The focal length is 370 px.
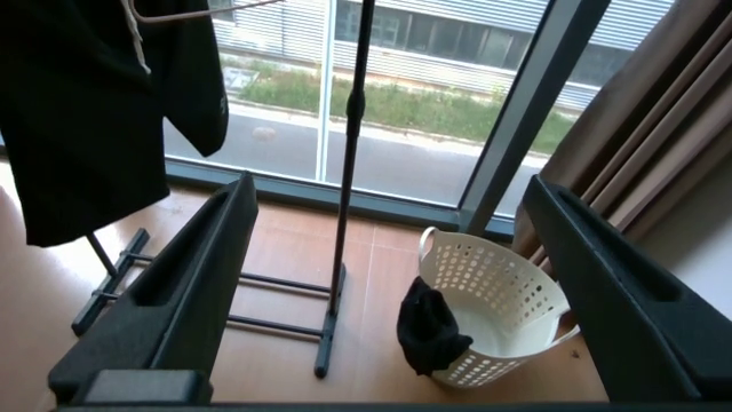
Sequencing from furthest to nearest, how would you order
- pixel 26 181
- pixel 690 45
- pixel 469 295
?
pixel 469 295 → pixel 690 45 → pixel 26 181

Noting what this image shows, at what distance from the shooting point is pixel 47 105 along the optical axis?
554 millimetres

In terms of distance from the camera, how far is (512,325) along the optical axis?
3.665 ft

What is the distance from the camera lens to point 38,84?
53.5 centimetres

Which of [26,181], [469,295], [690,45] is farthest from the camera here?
[469,295]

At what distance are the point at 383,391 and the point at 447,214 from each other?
810mm

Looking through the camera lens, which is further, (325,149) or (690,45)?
(325,149)

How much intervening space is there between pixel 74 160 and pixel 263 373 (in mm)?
765

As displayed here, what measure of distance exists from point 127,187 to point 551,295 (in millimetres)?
1080

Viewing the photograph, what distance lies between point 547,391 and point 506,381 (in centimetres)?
12.8

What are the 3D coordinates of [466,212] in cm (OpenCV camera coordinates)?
(43.2, 2.3, 156.2)

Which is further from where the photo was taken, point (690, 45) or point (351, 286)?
point (351, 286)

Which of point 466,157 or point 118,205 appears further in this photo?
point 466,157

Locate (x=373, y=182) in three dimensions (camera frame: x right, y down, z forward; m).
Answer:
(0.044, -0.111, 1.696)

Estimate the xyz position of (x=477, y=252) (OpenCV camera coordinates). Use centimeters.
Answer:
(36.5, 14.6, 118.7)

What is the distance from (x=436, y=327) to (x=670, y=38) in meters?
0.90

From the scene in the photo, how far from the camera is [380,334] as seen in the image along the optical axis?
1.22 m

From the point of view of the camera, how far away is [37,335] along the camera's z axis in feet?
3.44

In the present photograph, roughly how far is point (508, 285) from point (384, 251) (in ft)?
1.58

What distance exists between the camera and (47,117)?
56.0cm

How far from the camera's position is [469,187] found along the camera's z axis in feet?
5.11

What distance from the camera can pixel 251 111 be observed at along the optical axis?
149.9 centimetres

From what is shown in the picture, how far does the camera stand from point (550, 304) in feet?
3.39
